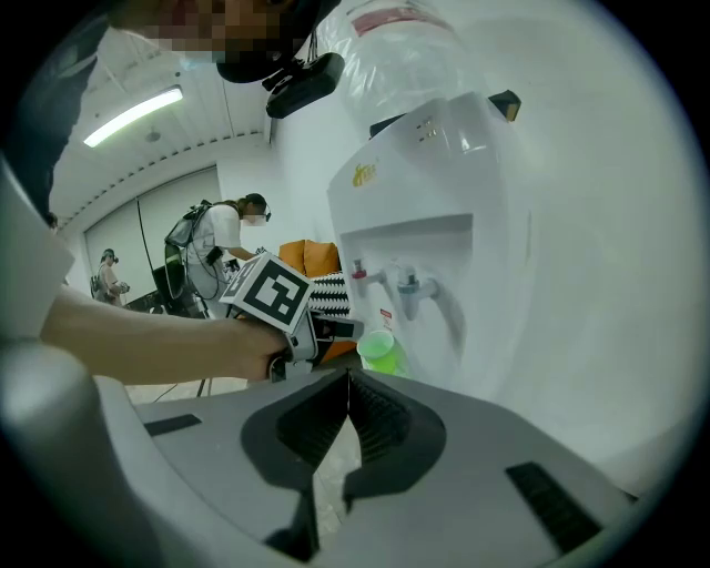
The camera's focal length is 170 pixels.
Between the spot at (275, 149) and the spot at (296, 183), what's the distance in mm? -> 1296
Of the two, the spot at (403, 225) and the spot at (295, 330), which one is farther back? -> spot at (403, 225)
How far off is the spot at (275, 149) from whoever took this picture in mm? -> 2090
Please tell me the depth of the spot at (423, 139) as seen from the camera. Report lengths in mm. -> 108
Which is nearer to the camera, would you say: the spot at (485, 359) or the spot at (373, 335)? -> spot at (485, 359)
